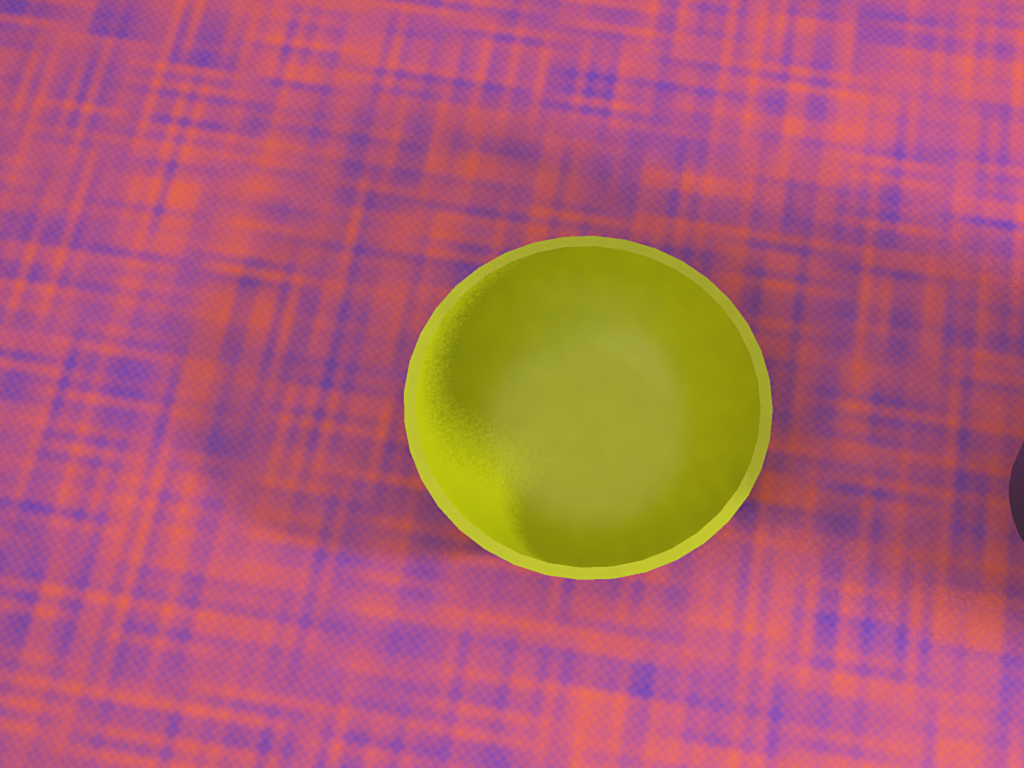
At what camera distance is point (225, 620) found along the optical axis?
39.2cm

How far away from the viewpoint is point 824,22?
459 millimetres

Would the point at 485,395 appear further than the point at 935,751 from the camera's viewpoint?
Yes

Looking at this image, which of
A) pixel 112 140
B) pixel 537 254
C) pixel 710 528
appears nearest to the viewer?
pixel 710 528

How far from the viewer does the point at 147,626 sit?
392 millimetres

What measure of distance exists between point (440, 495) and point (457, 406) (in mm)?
36

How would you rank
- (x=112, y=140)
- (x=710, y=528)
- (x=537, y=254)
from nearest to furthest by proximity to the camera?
1. (x=710, y=528)
2. (x=537, y=254)
3. (x=112, y=140)

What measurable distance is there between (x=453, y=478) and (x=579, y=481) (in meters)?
0.04

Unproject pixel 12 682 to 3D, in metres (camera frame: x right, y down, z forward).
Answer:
(-0.128, 0.077, 0.387)

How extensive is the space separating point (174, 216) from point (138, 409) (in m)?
0.06

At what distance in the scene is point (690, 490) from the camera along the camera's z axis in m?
0.39

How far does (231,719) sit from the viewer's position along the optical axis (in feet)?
1.26

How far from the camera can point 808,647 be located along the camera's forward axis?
1.273 feet

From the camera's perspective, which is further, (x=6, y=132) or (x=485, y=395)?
(x=6, y=132)

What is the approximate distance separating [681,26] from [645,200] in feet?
0.20

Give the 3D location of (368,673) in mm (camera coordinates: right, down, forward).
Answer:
(-37, 74, 387)

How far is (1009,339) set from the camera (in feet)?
1.38

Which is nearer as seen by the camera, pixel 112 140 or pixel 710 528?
pixel 710 528

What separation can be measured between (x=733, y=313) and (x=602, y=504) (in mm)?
61

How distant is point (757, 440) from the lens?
37.6 cm

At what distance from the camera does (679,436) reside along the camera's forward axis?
404mm

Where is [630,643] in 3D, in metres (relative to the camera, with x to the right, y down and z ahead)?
(0.031, 0.067, 0.389)

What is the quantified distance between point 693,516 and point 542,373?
6.0 cm
